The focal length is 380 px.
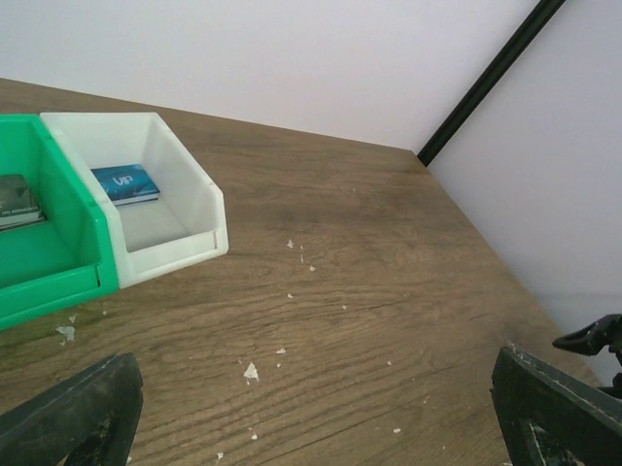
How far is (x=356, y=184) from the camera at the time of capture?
717mm

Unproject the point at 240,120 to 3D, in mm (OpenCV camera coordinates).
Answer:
(-133, -207, 680)

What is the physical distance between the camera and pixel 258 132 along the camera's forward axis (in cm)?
68.0

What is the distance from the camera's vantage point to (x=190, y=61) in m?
0.57

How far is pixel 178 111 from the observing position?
0.61 m

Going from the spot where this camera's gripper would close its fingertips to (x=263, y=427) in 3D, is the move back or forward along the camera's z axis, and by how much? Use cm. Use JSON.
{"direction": "forward", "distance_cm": 24.3}

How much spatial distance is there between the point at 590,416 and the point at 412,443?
1.278 feet

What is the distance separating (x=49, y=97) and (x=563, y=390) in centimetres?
62.7

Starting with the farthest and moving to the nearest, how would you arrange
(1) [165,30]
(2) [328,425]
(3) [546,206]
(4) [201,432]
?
(3) [546,206] → (1) [165,30] → (2) [328,425] → (4) [201,432]

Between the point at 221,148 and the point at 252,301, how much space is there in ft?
0.93

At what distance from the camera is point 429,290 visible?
23.44 inches

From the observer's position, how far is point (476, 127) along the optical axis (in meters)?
0.89

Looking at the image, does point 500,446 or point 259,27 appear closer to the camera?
point 500,446

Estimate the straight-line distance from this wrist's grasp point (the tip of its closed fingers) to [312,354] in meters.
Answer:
0.33

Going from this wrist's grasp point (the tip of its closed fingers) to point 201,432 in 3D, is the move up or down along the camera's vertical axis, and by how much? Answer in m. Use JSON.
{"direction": "down", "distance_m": 0.127}

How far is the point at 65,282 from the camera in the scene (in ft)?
0.97

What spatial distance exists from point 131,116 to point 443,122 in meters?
0.74

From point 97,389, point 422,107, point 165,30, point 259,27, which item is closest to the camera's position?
point 97,389

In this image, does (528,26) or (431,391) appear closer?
(431,391)

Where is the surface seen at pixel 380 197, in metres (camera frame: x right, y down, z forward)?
(0.125, -0.074, 0.726)

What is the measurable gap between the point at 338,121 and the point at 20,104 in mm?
530

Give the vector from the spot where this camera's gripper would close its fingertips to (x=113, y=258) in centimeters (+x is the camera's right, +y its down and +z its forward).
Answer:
(-17.2, -1.6, 22.6)

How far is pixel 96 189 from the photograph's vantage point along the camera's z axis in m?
0.33

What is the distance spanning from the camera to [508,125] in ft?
2.72

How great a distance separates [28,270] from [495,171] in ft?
2.81

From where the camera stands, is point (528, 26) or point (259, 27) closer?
point (259, 27)

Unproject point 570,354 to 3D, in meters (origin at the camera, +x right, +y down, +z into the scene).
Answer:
(0.449, 0.208, 0.660)
